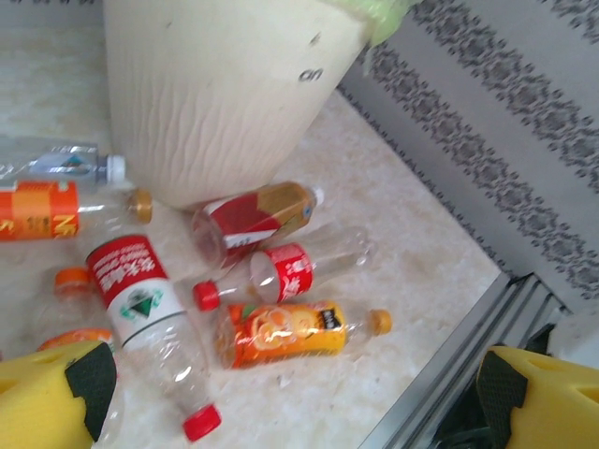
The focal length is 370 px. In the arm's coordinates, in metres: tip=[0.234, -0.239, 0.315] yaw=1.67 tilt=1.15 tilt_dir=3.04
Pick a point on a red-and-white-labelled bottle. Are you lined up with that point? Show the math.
Red-and-white-labelled bottle: pixel (141, 298)
Where the gripper would land if it went straight down: below the picture
Gap right in the picture ≈ -0.043 m
Gap up in the picture ≈ 0.117 m
Picture right, in the arm's axes = (cos(yaw), sin(yaw)) = (cos(1.67), sin(1.67)) = (-0.099, 0.995)
Picture up, in the arm's axes = (-sin(yaw), cos(yaw)) = (-0.995, -0.099)
Move = gap right × picture right + gap up × picture up = -0.043 × (-0.099, 0.995) + 0.117 × (-0.995, -0.099) = (-0.112, -0.054) m
New position = tip + move = (0.234, -0.239) + (-0.112, -0.054) = (0.122, -0.293) m
Length of the move = √((-0.112)² + (-0.054)²) = 0.124 m
Lined up (within 0.02 m)? 0.124 ≥ 0.02, so no
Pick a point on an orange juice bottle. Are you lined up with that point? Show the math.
Orange juice bottle: pixel (285, 332)
Where the gripper would land if it went straight down: below the picture
Gap right in the picture ≈ 0.094 m
Gap up in the picture ≈ 0.108 m
Picture right, in the arm's axes = (cos(yaw), sin(yaw)) = (cos(1.67), sin(1.67)) = (-0.099, 0.995)
Picture up, in the arm's axes = (-sin(yaw), cos(yaw)) = (-0.995, -0.099)
Move = gap right × picture right + gap up × picture up = 0.094 × (-0.099, 0.995) + 0.108 × (-0.995, -0.099) = (-0.117, 0.083) m
New position = tip + move = (0.234, -0.239) + (-0.117, 0.083) = (0.117, -0.156) m
Length of the move = √((-0.117)² + 0.083²) = 0.143 m
Lined up (within 0.02 m)? 0.143 ≥ 0.02, so no
